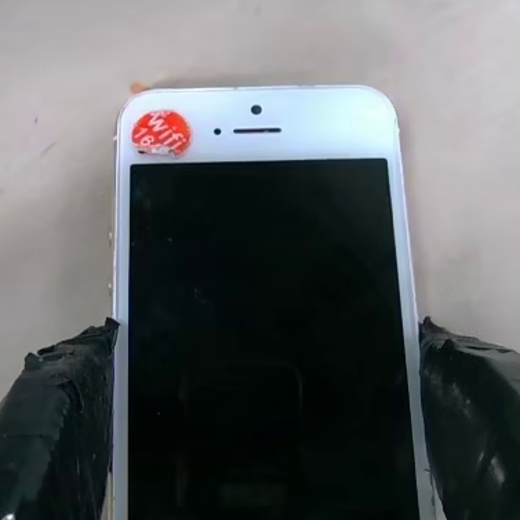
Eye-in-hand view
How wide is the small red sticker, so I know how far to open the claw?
12 mm.
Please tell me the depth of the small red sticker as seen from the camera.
111 mm.
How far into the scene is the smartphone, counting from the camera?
93 mm.
